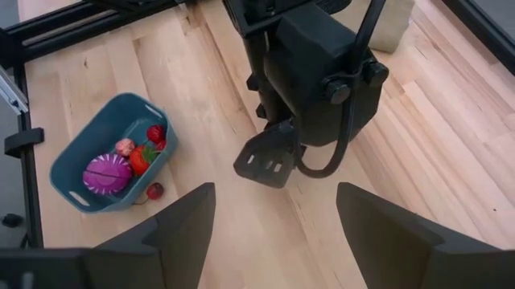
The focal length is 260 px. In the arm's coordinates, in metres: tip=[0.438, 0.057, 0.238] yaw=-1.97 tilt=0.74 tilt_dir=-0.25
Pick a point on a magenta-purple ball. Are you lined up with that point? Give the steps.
Magenta-purple ball: at (108, 173)
Going straight down, the gripper lands at: (290, 229)
Gap right in the image ≈ -0.232 m
Gap up in the image ≈ 0.068 m
Image right, in the arm's axes = (cos(yaw), sin(yaw)) = (cos(-1.97), sin(-1.97)) = (-0.389, -0.921)
Image up, in the arm's axes = (-sin(yaw), cos(yaw)) = (0.921, -0.389)
Move = gap right × image right + gap up × image up = -0.232 × (-0.389, -0.921) + 0.068 × (0.921, -0.389) = (0.153, 0.187) m
Target = tip + move = (0.438, 0.057) + (0.153, 0.187) = (0.591, 0.244) m
Distance to move = √(0.153² + 0.187²) = 0.242 m
Lined up (within 0.02 m)? 0.242 ≥ 0.02, so no
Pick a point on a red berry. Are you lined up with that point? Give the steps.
Red berry: at (154, 189)
Going straight down, the gripper lands at: (290, 229)
Gap right in the image ≈ -0.179 m
Gap up in the image ≈ 0.051 m
Image right, in the arm's axes = (cos(yaw), sin(yaw)) = (cos(-1.97), sin(-1.97)) = (-0.389, -0.921)
Image up, in the arm's axes = (-sin(yaw), cos(yaw)) = (0.921, -0.389)
Move = gap right × image right + gap up × image up = -0.179 × (-0.389, -0.921) + 0.051 × (0.921, -0.389) = (0.117, 0.145) m
Target = tip + move = (0.438, 0.057) + (0.117, 0.145) = (0.555, 0.202) m
Distance to move = √(0.117² + 0.145²) = 0.186 m
Lined up (within 0.02 m)? 0.186 ≥ 0.02, so no
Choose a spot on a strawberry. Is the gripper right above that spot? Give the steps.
Strawberry: at (143, 153)
Going straight down, the gripper lands at: (290, 229)
Gap right in the image ≈ -0.190 m
Gap up in the image ≈ 0.096 m
Image right, in the arm's axes = (cos(yaw), sin(yaw)) = (cos(-1.97), sin(-1.97)) = (-0.389, -0.921)
Image up, in the arm's axes = (-sin(yaw), cos(yaw)) = (0.921, -0.389)
Move = gap right × image right + gap up × image up = -0.190 × (-0.389, -0.921) + 0.096 × (0.921, -0.389) = (0.162, 0.138) m
Target = tip + move = (0.438, 0.057) + (0.162, 0.138) = (0.600, 0.195) m
Distance to move = √(0.162² + 0.138²) = 0.213 m
Lined up (within 0.02 m)? 0.213 ≥ 0.02, so no
